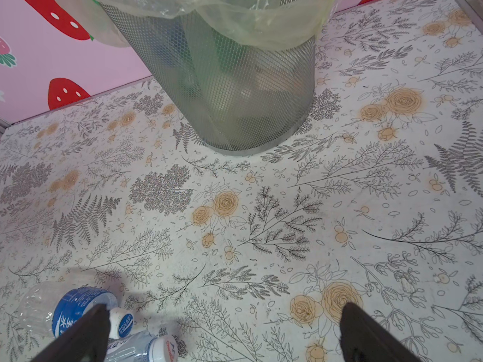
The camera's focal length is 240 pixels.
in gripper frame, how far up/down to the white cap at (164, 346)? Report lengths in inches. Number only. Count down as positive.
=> 6.8
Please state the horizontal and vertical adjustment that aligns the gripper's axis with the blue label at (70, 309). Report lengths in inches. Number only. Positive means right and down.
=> [-7.6, 6.7]
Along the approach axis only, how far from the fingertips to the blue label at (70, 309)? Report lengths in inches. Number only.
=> 5.2
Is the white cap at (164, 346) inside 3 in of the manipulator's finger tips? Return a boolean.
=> False
